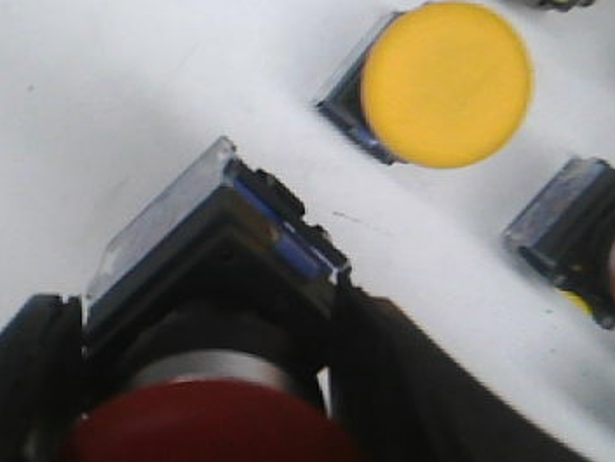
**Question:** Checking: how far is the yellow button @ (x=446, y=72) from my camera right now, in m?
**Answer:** 0.194 m

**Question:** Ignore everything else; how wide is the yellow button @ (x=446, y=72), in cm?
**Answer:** 3.8 cm

